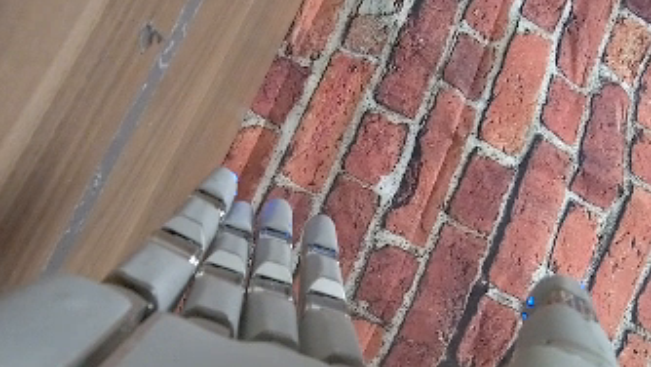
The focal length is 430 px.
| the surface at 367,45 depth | 59 centimeters. |
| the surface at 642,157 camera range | 59 centimeters. |
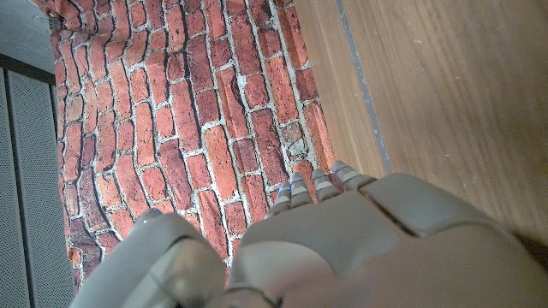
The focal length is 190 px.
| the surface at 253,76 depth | 53 centimeters. |
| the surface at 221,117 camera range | 52 centimeters. |
